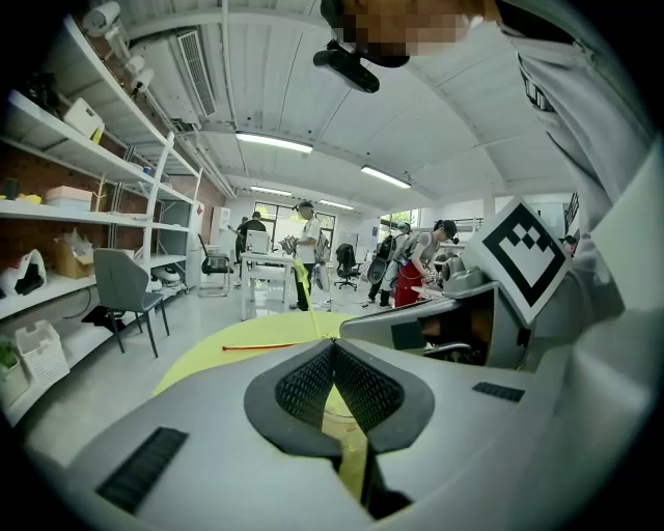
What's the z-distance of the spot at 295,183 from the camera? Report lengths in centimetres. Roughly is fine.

about 435 cm

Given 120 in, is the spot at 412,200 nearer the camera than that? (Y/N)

N

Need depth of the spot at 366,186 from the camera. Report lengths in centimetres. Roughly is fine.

about 428 cm

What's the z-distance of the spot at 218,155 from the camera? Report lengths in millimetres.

about 2913 mm

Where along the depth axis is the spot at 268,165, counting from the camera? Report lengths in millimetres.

about 3545 mm

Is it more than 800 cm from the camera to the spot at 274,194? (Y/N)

N

